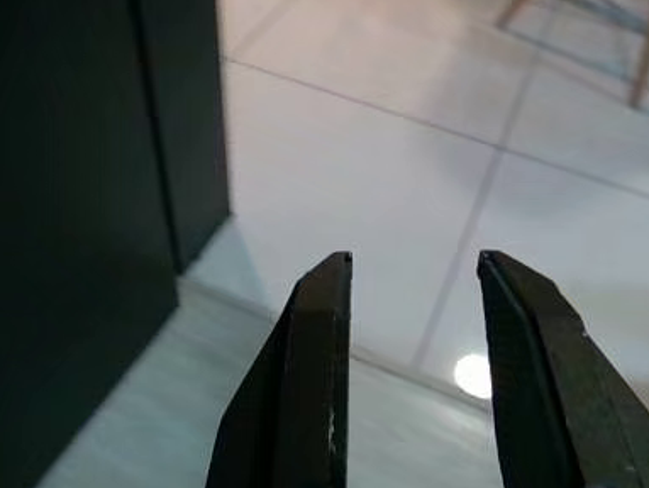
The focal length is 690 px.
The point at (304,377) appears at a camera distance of 0.078 metres.
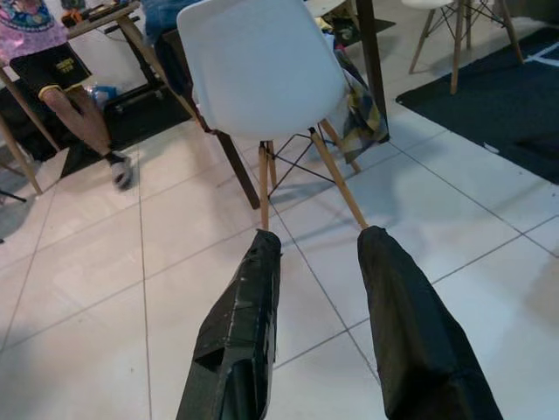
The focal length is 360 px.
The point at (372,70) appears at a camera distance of 1.204 metres.
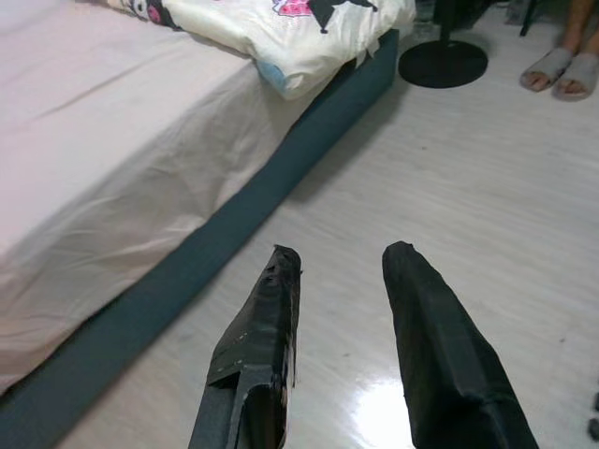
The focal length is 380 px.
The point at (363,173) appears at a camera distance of 1.072 metres.
